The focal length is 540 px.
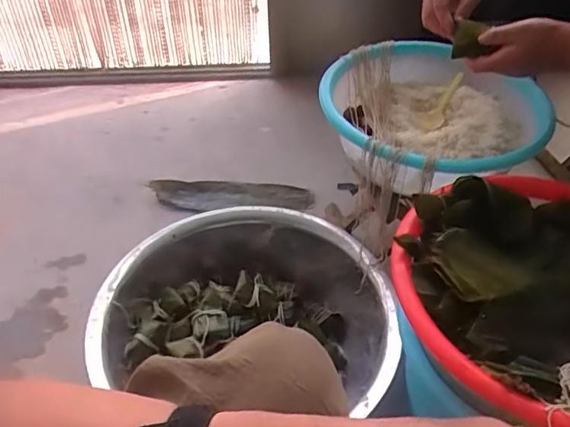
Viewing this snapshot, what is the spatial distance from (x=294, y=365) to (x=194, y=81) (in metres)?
1.451

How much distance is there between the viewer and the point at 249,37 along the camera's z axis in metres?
1.883

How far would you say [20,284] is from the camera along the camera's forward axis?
1.134 metres

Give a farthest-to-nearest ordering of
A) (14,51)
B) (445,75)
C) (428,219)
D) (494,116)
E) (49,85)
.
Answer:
(14,51)
(49,85)
(445,75)
(494,116)
(428,219)

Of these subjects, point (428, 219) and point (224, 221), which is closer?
point (428, 219)

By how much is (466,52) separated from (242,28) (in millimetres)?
1256

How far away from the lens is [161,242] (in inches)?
38.63

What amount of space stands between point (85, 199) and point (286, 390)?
1074 millimetres

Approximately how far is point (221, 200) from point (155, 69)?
665 mm

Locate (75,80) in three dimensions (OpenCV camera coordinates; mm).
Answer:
(-647, -413, 1697)

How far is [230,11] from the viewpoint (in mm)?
1928

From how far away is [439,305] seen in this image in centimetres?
57.0

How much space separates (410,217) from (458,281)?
0.346 feet

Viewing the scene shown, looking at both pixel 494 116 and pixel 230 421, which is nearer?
pixel 230 421

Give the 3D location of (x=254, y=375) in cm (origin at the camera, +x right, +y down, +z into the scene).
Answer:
(-1.9, 10.3, 34.0)

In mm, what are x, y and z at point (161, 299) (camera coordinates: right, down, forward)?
(-213, 148, 938)

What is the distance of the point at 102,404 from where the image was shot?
28.6 centimetres

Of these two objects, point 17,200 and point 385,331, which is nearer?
point 385,331

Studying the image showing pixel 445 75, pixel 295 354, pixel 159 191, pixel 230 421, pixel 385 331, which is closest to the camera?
pixel 230 421

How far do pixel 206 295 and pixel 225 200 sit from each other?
1.083ft

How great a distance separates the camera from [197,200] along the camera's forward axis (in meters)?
1.239

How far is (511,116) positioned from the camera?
939 mm

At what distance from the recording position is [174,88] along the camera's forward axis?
171.3 cm
